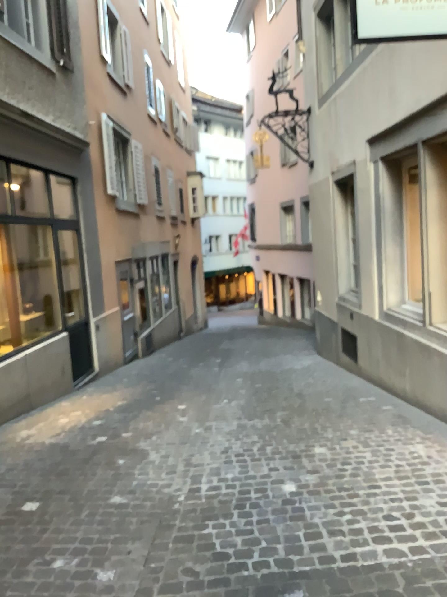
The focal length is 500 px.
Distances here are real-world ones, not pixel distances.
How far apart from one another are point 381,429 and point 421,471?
0.88 meters

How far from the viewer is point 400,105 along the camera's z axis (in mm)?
4555

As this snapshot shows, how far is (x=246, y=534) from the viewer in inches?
103

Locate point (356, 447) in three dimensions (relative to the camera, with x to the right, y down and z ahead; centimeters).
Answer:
(100, 116, 375)

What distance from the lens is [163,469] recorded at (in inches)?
145

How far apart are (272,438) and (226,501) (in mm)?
1196

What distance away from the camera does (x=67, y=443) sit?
446cm

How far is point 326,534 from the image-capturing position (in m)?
2.55

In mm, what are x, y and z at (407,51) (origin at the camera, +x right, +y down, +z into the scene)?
(1640, -2131, 4445)

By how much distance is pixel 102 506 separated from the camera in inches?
122

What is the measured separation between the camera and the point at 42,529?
9.27ft

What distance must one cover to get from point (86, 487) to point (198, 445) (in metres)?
1.05

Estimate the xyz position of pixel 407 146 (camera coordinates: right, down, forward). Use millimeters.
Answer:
(1707, -1336, 4625)

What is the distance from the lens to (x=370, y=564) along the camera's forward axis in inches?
88.0

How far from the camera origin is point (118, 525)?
285 centimetres
